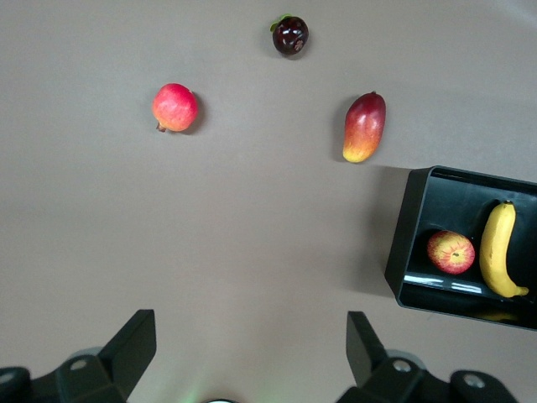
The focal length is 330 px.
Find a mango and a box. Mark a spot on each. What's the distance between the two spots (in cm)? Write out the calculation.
Mango: pixel (364, 125), depth ≈ 54.6 cm
Box: pixel (402, 243), depth ≈ 58.1 cm
Offset across the image ≈ 21.6 cm
Depth offset = 58.1 − 54.6 = 3.5 cm
Distance = √(offset across the image² + depth offset²) = √(21.6² + 3.5²) = 21.9 cm
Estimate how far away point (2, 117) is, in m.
0.620
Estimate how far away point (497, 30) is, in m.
0.572
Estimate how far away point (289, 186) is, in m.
0.623
